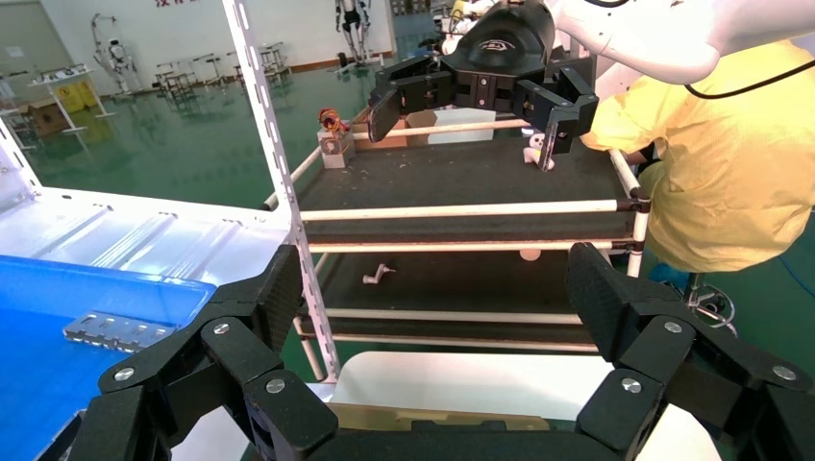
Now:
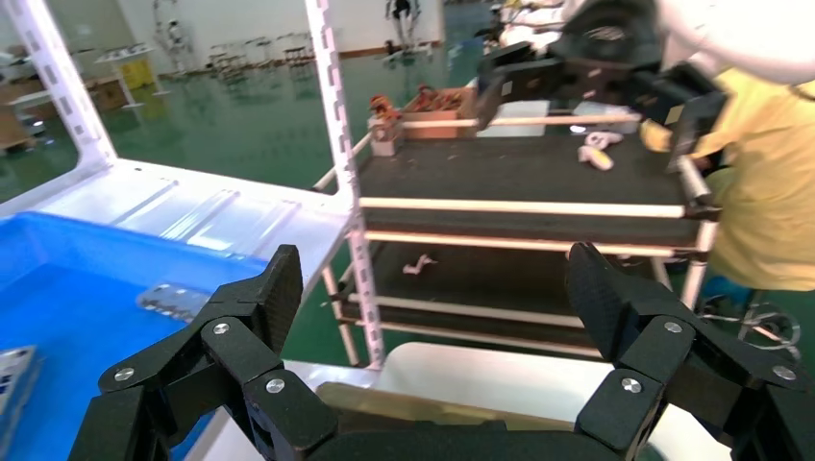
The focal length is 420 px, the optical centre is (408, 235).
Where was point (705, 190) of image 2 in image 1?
[637, 183]
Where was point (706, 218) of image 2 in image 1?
[638, 210]
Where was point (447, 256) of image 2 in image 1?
[404, 264]
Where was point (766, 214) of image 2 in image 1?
[695, 202]
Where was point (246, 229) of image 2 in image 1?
[183, 251]
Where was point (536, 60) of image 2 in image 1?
[434, 72]
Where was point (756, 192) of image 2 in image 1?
[684, 183]
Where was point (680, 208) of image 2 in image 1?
[615, 202]
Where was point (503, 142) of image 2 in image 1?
[452, 148]
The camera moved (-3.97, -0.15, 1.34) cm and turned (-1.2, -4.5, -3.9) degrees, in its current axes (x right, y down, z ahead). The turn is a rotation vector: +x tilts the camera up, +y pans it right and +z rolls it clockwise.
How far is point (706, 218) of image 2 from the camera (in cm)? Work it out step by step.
In image 1: (638, 210)
Lens distortion: small
With the camera's turn undone = (638, 210) rotated by (1.2, 4.5, 3.9) degrees = (685, 217)
Shift in x = 685 - 706 = -21 px
Pixels from centre = 685 - 408 = 277 px
Depth = (focal length * move right - pixels from centre * move ahead) / shift = (420 * (-3.97) - 277 * 1.34) / (-21) = (-1667.4 - 371.18) / (-21) = -2038.58 / (-21) = 97.1 cm
